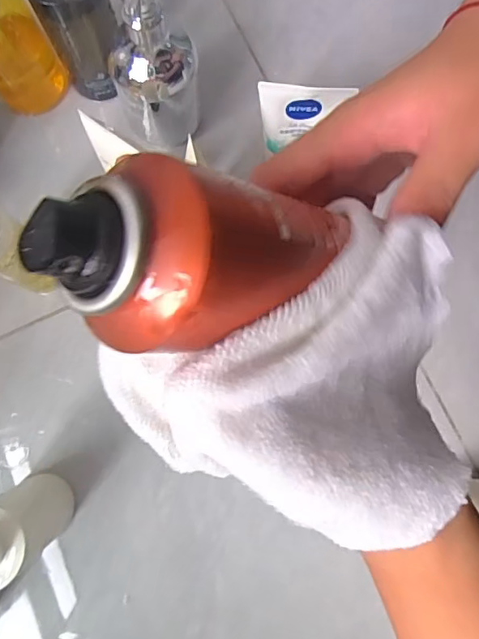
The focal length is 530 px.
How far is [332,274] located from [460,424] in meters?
0.406

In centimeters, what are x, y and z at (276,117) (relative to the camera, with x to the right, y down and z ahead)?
(3.0, -16.5, 41.6)

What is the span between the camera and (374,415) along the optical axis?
6.59 inches

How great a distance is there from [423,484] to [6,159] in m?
0.480

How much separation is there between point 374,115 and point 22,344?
40.4 centimetres

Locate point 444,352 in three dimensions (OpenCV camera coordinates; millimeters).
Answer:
(192, 28, 512)

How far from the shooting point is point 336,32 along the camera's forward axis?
532 mm

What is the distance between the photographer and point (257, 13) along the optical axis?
52.3 centimetres

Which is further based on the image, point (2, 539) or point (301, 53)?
point (301, 53)

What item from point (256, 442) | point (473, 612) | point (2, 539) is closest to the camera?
point (256, 442)

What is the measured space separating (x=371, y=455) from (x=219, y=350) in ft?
0.193

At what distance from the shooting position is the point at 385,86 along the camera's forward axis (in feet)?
0.661

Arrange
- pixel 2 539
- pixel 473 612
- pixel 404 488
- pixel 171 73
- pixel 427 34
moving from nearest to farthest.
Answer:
1. pixel 404 488
2. pixel 473 612
3. pixel 2 539
4. pixel 171 73
5. pixel 427 34

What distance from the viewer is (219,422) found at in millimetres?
130

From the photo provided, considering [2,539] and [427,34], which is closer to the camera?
[2,539]

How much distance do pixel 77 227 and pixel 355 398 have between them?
0.321ft

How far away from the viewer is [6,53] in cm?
42.2

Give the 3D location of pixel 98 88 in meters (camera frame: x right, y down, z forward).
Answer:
(-0.136, -0.222, 0.483)

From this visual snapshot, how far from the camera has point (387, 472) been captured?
0.159m

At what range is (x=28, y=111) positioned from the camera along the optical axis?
0.494 meters

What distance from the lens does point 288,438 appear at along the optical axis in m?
0.140

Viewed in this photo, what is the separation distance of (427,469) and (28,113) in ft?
1.600
